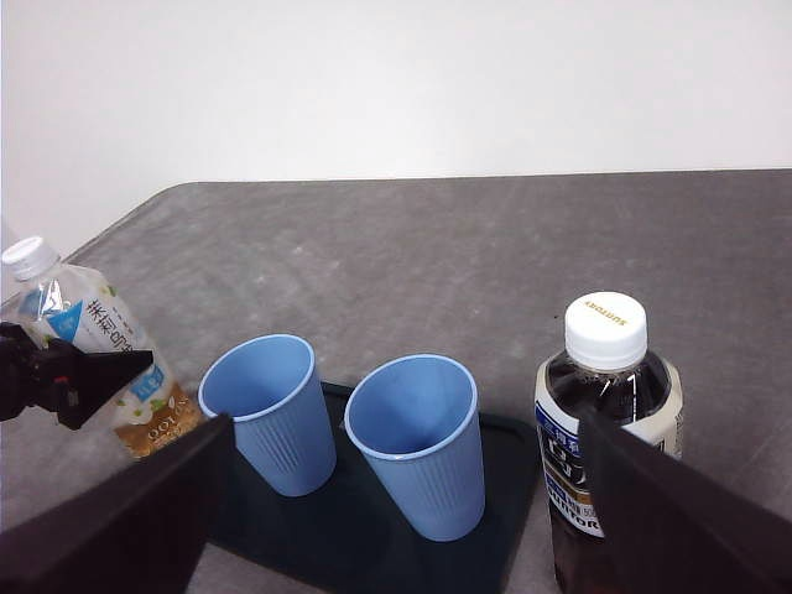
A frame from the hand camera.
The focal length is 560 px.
Which way is the pale tea bottle near (105,347), left or right of the gripper jaws? Answer in JSON. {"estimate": "left"}
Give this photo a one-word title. Drinks
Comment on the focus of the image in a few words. Objects fairly sharp, foreground gripper blurry
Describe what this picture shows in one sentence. Two blue cups sit on a black tray on a gray surface, with a dark bottle on the right and a black gripper holding a tilted, pale-labeled bottle on the left.
Would the gripper still be short of the pale tea bottle near (105,347) after advancing 50 cm in the direction it points? Answer in JSON. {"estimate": false}
